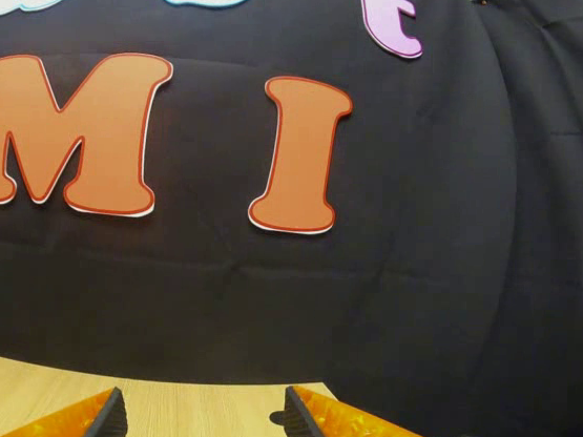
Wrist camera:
Seen from the camera, which is farther off, the point at column 223, row 323 or the point at column 40, row 105?
the point at column 223, row 323
Looking from the camera, how much further away is the point at column 331, row 132 than the point at column 171, row 109 in mm? Roughly is fine.
85 mm
The point at column 331, row 132 from the point at column 40, row 105, distance in mm? Roughly is fine.
493 mm
What distance separates the point at column 394, row 60 from the camera in mm? Roughly is fine.
600 mm
Less than 1000 mm from the camera: is that where the point at column 87, row 361 is? Write 1 for yes and 0 for no.
1
I want to know how far the point at column 243, row 141 is from the camera. I need it in mm. Roughly is fine.
526 mm
